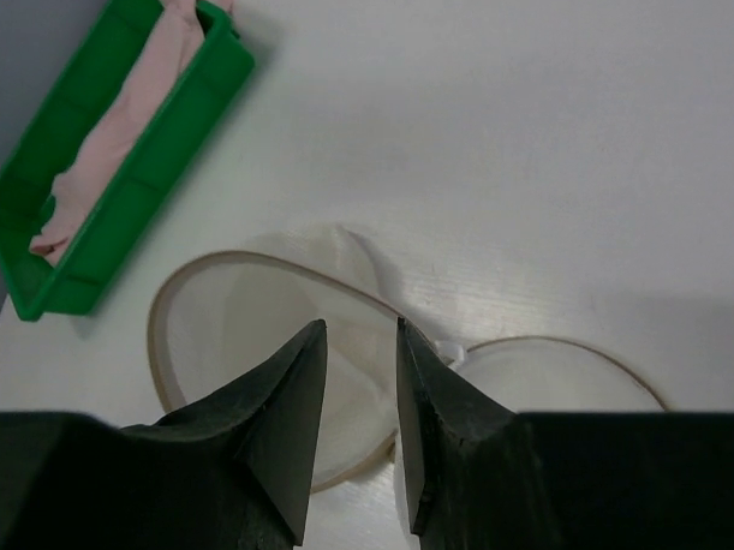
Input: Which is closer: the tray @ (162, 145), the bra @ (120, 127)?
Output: tray
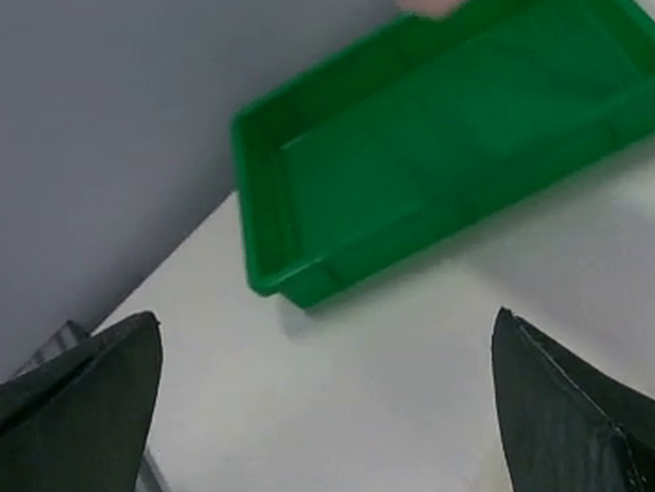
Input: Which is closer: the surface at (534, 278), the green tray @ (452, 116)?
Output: surface at (534, 278)
